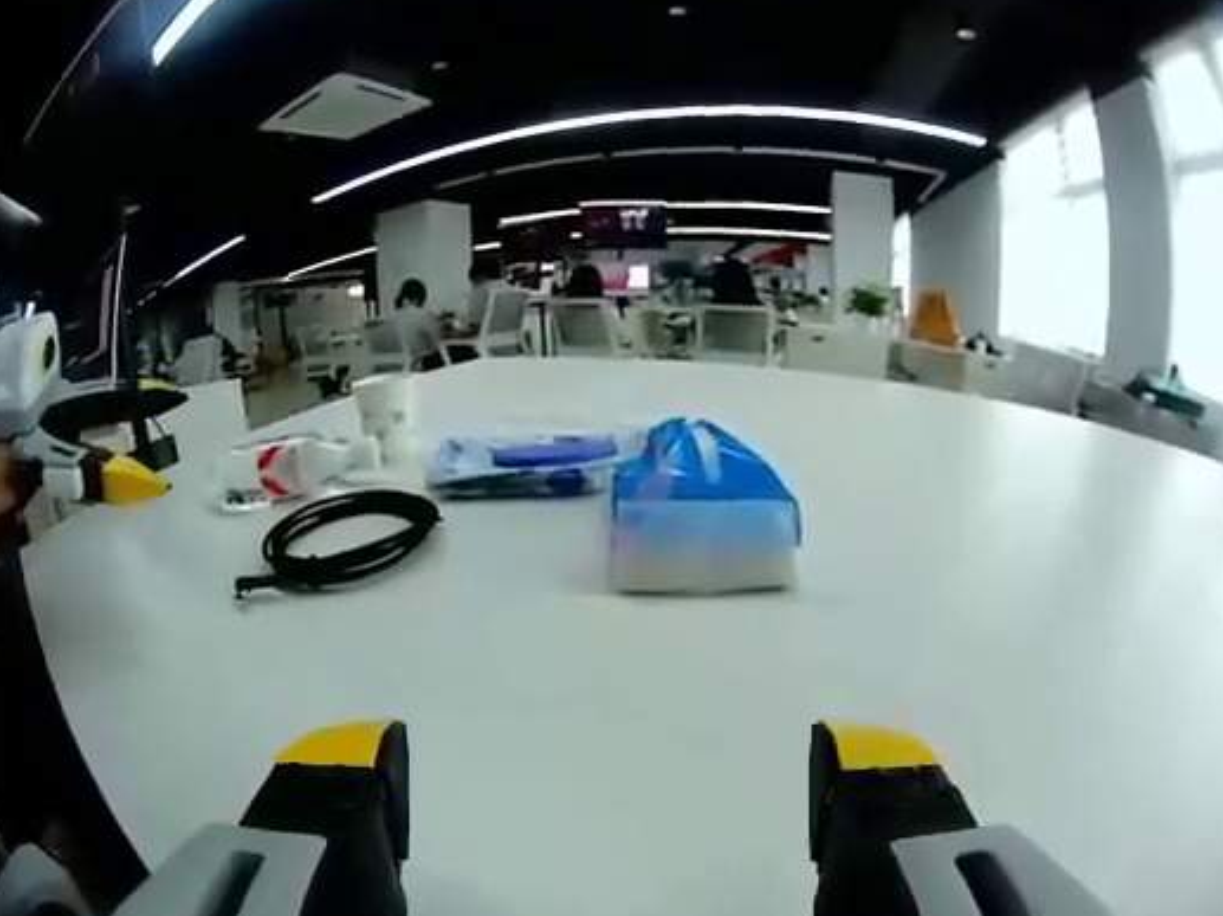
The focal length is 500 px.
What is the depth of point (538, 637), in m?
0.238
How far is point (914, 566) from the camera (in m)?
0.281
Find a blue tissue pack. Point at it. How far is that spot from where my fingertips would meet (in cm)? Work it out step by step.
Where the fingertips would meet: pixel (635, 709), depth ≈ 12.8 cm
Blue tissue pack: pixel (703, 510), depth ≈ 25.8 cm
Forward = object depth − fingertip depth = 25.8 − 12.8 = 13.0 cm
Right of the fingertips ≈ 4.6 cm
Down from the fingertips ≈ -5.3 cm
Straight-line distance = √(forward² + right² + down²) = √(13.0² + 4.6² + (-5.3)²) = 14.8 cm
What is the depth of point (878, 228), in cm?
430.1
